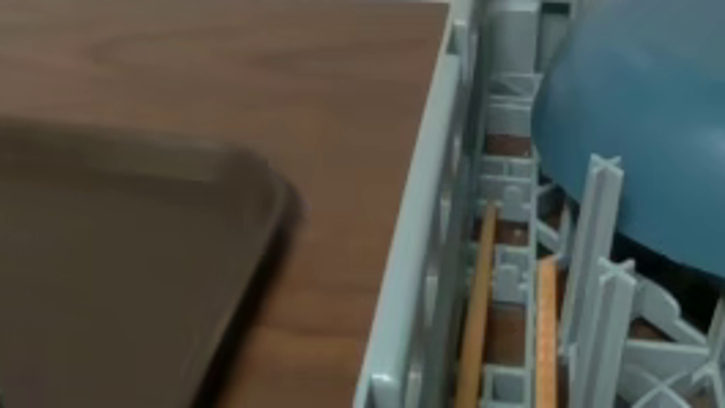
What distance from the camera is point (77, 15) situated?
0.59 m

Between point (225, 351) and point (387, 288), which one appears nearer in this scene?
point (387, 288)

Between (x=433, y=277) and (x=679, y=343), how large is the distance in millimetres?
123

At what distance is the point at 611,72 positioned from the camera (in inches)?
12.15

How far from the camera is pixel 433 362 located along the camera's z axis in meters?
0.26

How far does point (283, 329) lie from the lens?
1.156ft

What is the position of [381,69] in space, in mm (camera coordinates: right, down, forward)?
(12, -80, 526)

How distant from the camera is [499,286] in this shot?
0.35 meters

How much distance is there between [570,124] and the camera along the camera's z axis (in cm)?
32.1

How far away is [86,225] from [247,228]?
0.230 ft

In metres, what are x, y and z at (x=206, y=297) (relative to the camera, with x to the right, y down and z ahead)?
(-0.061, 0.036, 0.365)

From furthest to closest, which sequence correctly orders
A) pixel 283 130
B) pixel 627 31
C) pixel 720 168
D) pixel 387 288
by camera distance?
pixel 283 130, pixel 627 31, pixel 720 168, pixel 387 288

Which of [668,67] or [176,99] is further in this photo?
[176,99]

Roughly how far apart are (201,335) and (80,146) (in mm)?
144

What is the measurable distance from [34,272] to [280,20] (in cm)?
26.6

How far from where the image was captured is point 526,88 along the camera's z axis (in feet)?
1.55

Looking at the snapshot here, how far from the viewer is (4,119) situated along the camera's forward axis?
45.6 centimetres

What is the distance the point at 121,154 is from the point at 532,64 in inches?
8.63

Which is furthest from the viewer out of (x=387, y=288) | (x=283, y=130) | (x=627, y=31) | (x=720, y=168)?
(x=283, y=130)

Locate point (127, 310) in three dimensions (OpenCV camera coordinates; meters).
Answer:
(-0.091, 0.041, 0.359)

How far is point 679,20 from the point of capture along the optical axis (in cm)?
31.9

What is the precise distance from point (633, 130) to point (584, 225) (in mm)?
37

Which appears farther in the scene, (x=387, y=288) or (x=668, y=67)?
(x=668, y=67)
